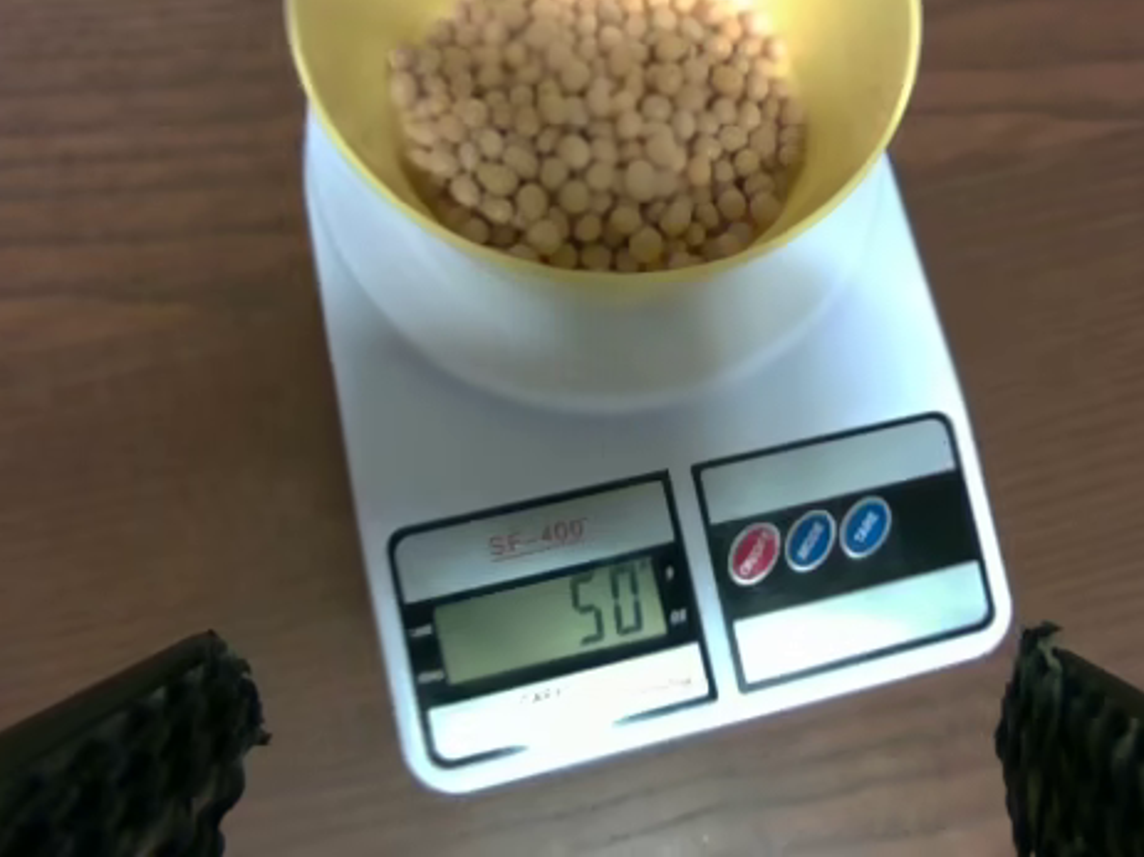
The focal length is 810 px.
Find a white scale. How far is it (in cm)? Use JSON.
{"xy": [669, 570], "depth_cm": 19.2}
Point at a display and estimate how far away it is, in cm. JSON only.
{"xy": [575, 613], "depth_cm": 18.8}
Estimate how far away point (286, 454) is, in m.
0.208
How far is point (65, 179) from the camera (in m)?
0.219
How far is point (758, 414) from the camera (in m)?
0.198
